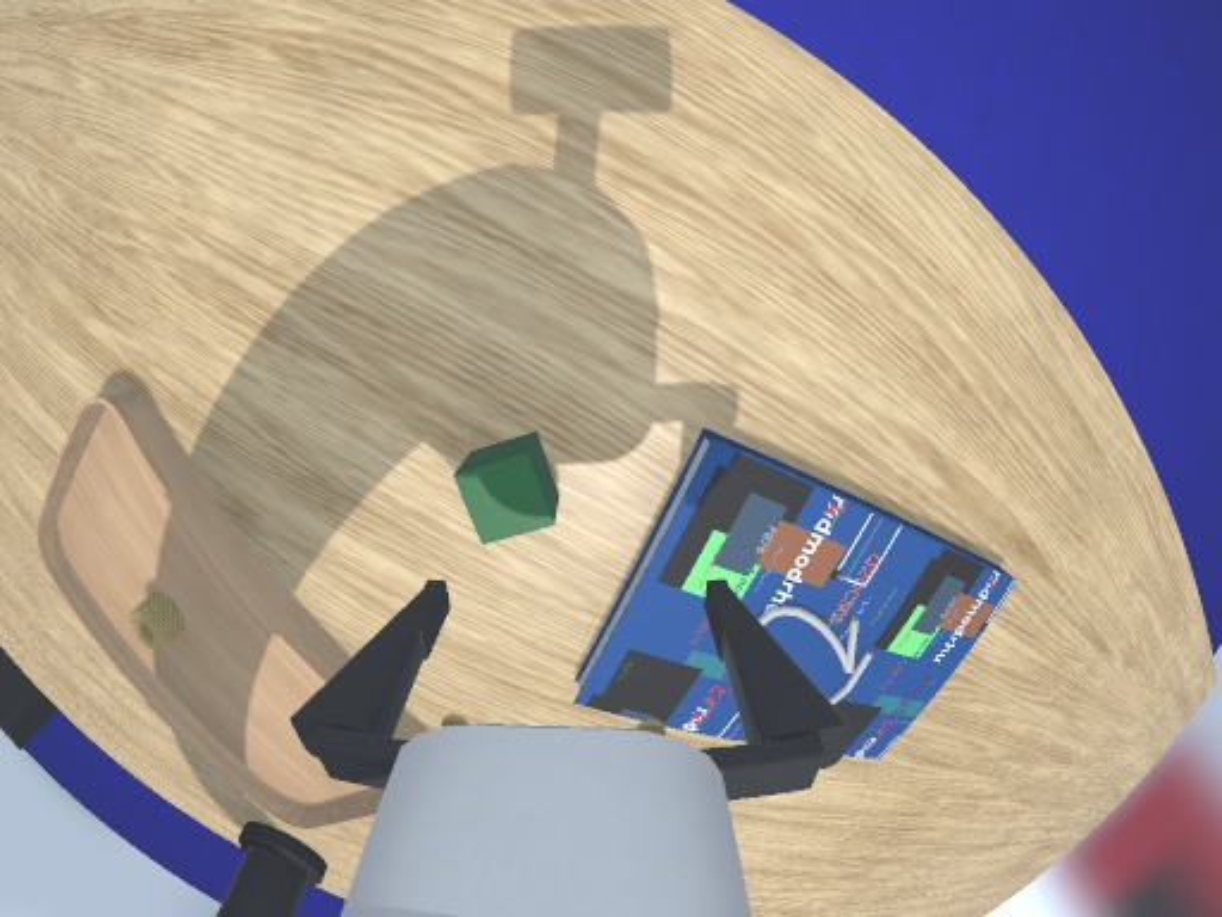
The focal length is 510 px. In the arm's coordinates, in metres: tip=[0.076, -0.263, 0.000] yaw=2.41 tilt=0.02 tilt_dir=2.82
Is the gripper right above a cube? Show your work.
Cube: pixel (509, 488)
Going straight down, the gripper lands at: (579, 515)
Gap right in the picture ≈ -0.023 m
Gap up in the picture ≈ 0.024 m
Picture right, in the arm's axes = (cos(yaw), sin(yaw)) = (cos(2.41), sin(2.41)) = (-0.744, 0.668)
Picture up, in the arm's axes = (-sin(yaw), cos(yaw)) = (-0.668, -0.744)
Move = gap right × picture right + gap up × picture up = -0.023 × (-0.744, 0.668) + 0.024 × (-0.668, -0.744) = (0.001, -0.033) m
Target = tip + move = (0.076, -0.263) + (0.001, -0.033) = (0.077, -0.296) m
Distance to move = √(0.001² + (-0.033)²) = 0.033 m
Lined up (within 0.02 m)? 0.033 ≥ 0.02, so no
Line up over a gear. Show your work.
Gear: pixel (161, 619)
Going straight down, the gripper lands at: (579, 515)
Gap right in the picture ≈ -0.249 m
Gap up in the picture ≈ -0.062 m
Picture right, in the arm's axes = (cos(yaw), sin(yaw)) = (cos(2.41), sin(2.41)) = (-0.744, 0.668)
Picture up, in the arm's axes = (-sin(yaw), cos(yaw)) = (-0.668, -0.744)
Move = gap right × picture right + gap up × picture up = -0.249 × (-0.744, 0.668) + (-0.062) × (-0.668, -0.744) = (0.227, -0.120) m
Target = tip + move = (0.076, -0.263) + (0.227, -0.120) = (0.303, -0.383) m
Distance to move = √(0.227² + (-0.120)²) = 0.257 m
Lined up to begin with (within 0.02 m)? 0.257 ≥ 0.02, so no
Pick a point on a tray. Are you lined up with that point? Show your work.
Tray: pixel (220, 641)
Going straight down, the gripper lands at: (579, 515)
Gap right in the picture ≈ -0.219 m
Gap up in the picture ≈ -0.084 m
Picture right, in the arm's axes = (cos(yaw), sin(yaw)) = (cos(2.41), sin(2.41)) = (-0.744, 0.668)
Picture up, in the arm's axes = (-sin(yaw), cos(yaw)) = (-0.668, -0.744)
Move = gap right × picture right + gap up × picture up = -0.219 × (-0.744, 0.668) + (-0.084) × (-0.668, -0.744) = (0.219, -0.084) m
Target = tip + move = (0.076, -0.263) + (0.219, -0.084) = (0.295, -0.347) m
Distance to move = √(0.219² + (-0.084)²) = 0.235 m
Lined up (within 0.02 m)? 0.235 ≥ 0.02, so no
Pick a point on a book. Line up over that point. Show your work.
Book: pixel (805, 569)
Going straight down, the gripper lands at: (579, 515)
Gap right in the picture ≈ 0.094 m
Gap up in the picture ≈ -0.021 m
Picture right, in the arm's axes = (cos(yaw), sin(yaw)) = (cos(2.41), sin(2.41)) = (-0.744, 0.668)
Picture up, in the arm's axes = (-sin(yaw), cos(yaw)) = (-0.668, -0.744)
Move = gap right × picture right + gap up × picture up = 0.094 × (-0.744, 0.668) + (-0.021) × (-0.668, -0.744) = (-0.056, 0.078) m
Target = tip + move = (0.076, -0.263) + (-0.056, 0.078) = (0.020, -0.185) m
Distance to move = √((-0.056)² + 0.078²) = 0.096 m
Lined up to begin with (within 0.02 m)? 0.096 ≥ 0.02, so no
